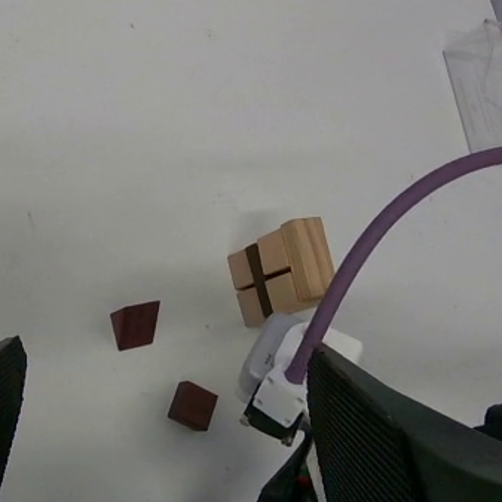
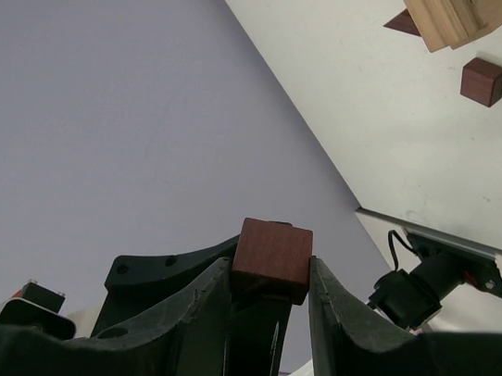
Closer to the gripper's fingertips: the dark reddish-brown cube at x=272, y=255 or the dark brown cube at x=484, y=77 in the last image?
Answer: dark reddish-brown cube
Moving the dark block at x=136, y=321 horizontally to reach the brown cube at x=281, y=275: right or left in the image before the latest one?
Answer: right
